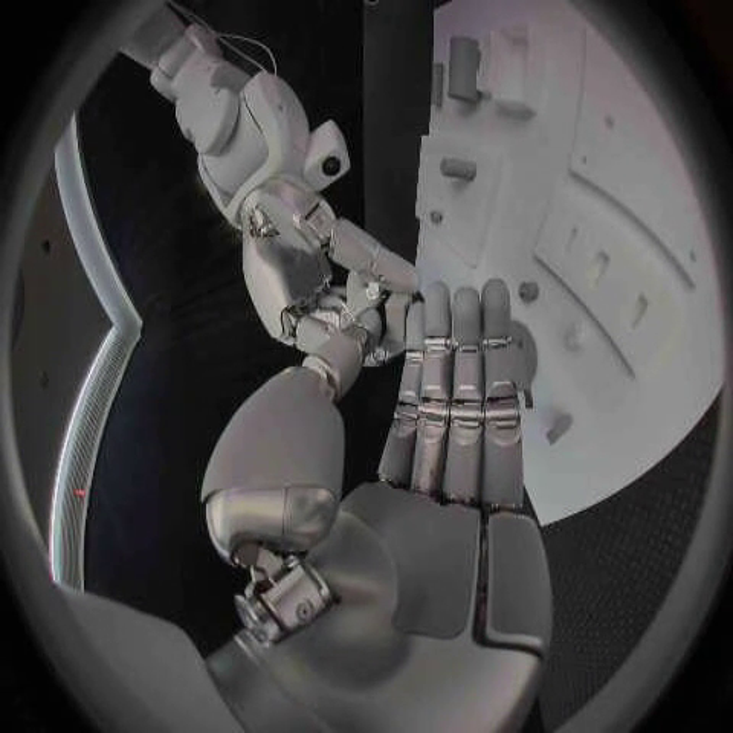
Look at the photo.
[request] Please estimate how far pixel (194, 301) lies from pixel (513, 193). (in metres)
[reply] 1.626
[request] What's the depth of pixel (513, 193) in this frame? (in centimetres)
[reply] 13.8
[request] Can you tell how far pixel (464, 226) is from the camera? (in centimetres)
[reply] 20.4
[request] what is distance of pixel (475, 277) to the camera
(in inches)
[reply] 8.8
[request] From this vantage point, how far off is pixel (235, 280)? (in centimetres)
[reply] 111.5
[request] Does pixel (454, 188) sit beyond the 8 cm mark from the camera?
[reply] yes
